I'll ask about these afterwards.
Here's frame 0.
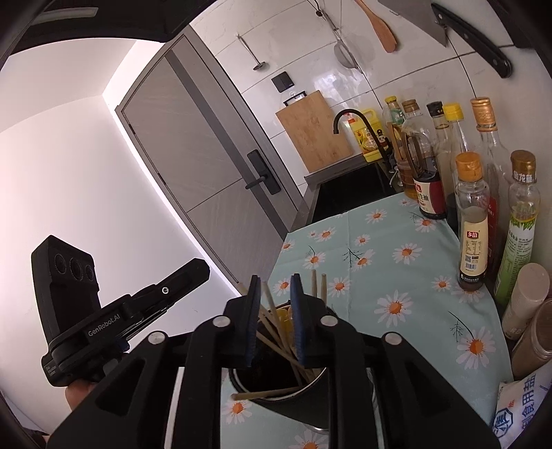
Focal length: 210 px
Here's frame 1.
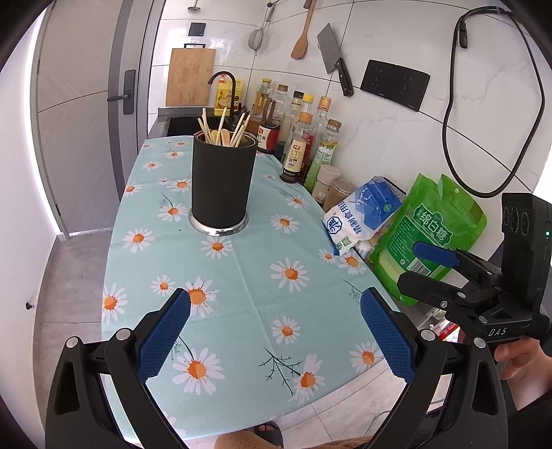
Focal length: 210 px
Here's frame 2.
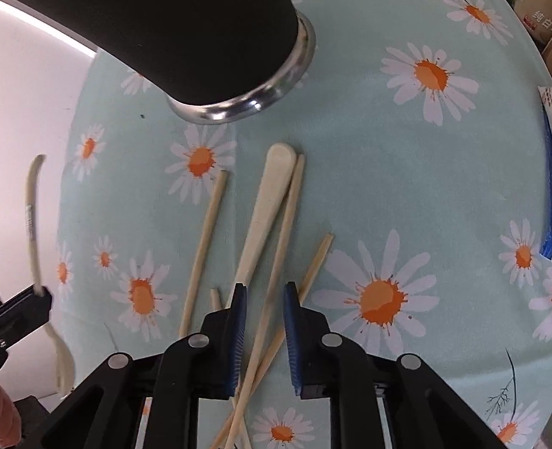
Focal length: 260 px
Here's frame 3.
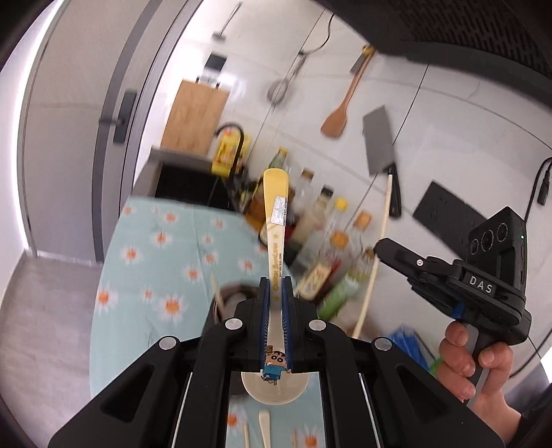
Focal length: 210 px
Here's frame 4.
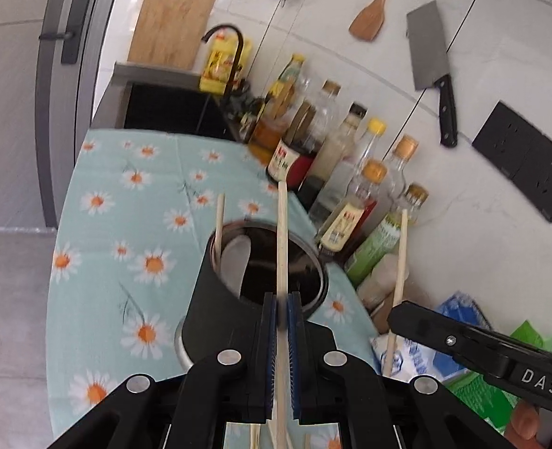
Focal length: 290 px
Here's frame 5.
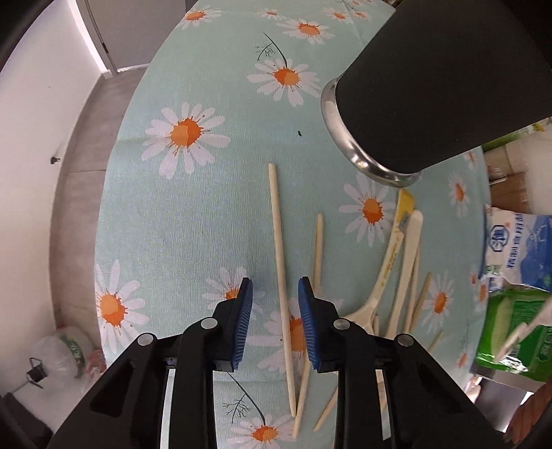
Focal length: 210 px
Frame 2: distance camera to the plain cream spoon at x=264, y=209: 138 millimeters
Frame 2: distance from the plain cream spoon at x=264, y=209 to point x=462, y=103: 134 millimeters
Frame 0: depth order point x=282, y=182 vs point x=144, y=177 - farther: point x=144, y=177
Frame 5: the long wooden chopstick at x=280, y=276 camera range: 133 millimeters
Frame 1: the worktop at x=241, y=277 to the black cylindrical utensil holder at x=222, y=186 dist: 143 millimeters
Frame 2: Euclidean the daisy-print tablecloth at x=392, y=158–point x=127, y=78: 244 millimeters
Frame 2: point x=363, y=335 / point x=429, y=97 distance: 136 millimeters
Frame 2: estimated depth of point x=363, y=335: 121 millimeters
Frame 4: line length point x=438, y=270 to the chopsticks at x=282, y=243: 391 millimeters
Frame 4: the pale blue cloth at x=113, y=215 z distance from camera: 410 millimeters
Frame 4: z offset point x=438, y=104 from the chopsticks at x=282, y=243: 276 millimeters
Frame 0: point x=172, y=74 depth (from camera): 954 millimeters
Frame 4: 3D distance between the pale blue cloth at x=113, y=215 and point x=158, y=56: 773 millimeters
